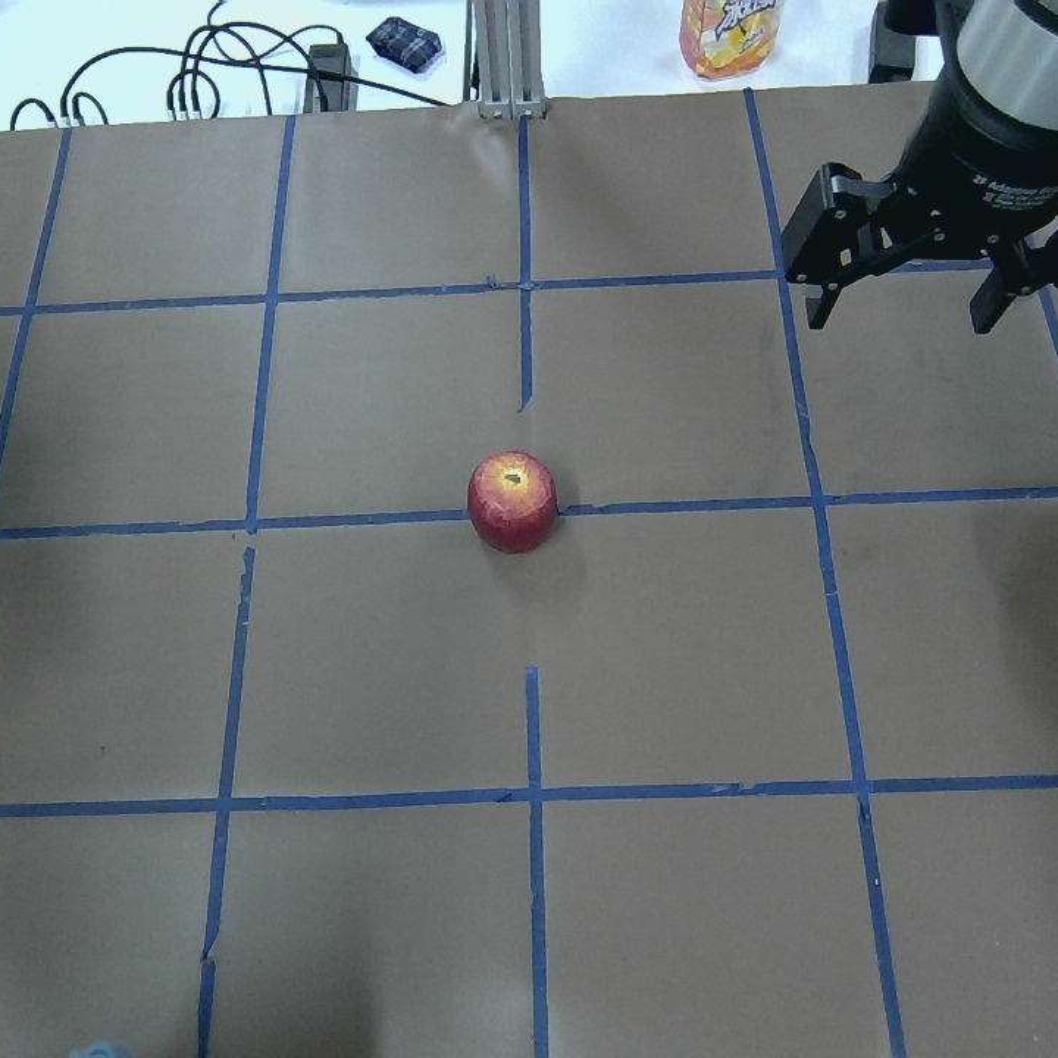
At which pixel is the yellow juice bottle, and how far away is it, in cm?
(719, 40), 113.6 cm
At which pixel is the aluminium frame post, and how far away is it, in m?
(503, 69), 1.008 m
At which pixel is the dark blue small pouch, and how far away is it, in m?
(407, 46), 1.203 m
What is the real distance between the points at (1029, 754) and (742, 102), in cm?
69.0
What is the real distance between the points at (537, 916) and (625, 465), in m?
0.38
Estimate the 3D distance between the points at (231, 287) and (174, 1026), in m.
0.65
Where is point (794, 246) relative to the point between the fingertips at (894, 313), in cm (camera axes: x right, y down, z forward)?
-7.4, -1.9, -6.7
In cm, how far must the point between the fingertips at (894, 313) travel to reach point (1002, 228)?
12.5
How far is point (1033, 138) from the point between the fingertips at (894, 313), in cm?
17.0
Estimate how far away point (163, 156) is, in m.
1.08
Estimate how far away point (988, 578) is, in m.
0.83
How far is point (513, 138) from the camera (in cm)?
104.8
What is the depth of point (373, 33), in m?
1.22
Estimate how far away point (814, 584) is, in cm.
84.1
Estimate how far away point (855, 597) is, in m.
0.83
